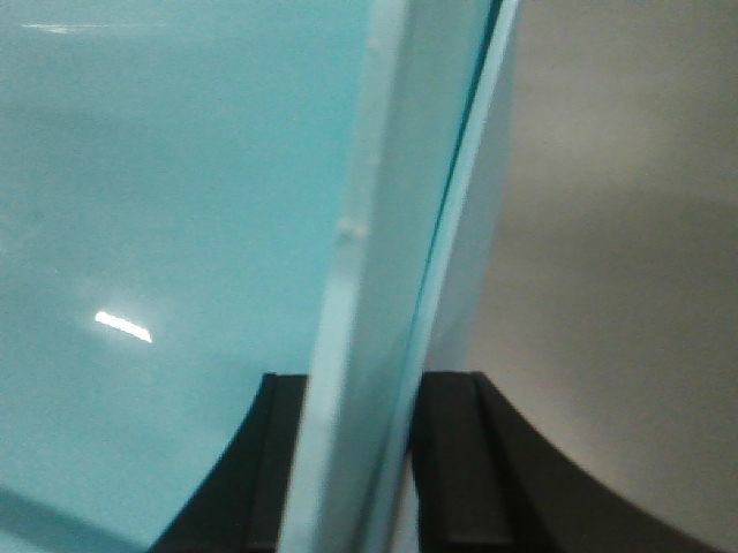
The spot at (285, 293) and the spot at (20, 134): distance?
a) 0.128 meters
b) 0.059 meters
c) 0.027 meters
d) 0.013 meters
a)

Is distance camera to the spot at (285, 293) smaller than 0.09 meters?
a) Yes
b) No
b)

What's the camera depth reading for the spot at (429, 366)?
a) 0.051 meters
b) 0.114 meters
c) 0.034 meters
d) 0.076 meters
b)

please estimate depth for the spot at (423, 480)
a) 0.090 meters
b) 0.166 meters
a)

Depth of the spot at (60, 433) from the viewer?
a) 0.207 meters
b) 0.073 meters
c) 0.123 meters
a)

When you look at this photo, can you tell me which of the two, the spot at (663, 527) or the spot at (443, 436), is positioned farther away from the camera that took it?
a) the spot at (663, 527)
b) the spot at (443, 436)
b)

